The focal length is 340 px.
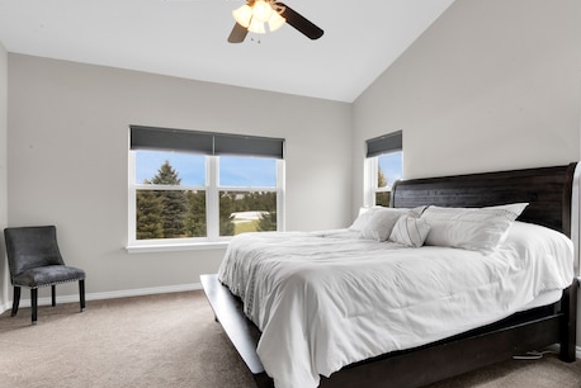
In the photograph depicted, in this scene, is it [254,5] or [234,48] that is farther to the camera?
[234,48]

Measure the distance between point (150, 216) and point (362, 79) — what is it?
3.36 metres

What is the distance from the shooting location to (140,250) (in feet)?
14.0

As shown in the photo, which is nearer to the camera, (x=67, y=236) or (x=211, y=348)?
(x=211, y=348)

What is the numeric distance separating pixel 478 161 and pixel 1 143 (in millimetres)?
4821

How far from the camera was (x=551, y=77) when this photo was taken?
2.55m

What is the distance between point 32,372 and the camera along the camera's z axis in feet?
8.07

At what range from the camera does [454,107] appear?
3.42m

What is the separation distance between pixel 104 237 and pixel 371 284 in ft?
11.8

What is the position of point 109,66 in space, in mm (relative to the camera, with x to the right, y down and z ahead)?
(-2069, -1474, 4239)

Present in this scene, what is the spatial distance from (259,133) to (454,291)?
352cm

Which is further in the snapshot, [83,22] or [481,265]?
[83,22]

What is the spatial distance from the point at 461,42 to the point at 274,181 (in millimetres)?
2915

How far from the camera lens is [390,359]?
170cm

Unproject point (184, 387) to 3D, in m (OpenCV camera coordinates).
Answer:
(-0.65, 1.22, 2.17)

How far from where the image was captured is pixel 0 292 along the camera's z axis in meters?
3.76

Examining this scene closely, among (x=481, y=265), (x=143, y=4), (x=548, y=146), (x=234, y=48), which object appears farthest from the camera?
(x=234, y=48)

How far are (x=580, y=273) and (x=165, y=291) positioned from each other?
430 centimetres

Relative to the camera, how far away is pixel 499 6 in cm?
297

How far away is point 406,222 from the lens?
2.75m

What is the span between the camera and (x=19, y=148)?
396 cm

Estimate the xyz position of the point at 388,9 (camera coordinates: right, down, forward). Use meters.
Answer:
(1.03, -1.90, 3.49)

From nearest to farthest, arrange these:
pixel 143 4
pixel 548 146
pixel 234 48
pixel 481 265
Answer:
pixel 481 265, pixel 548 146, pixel 143 4, pixel 234 48
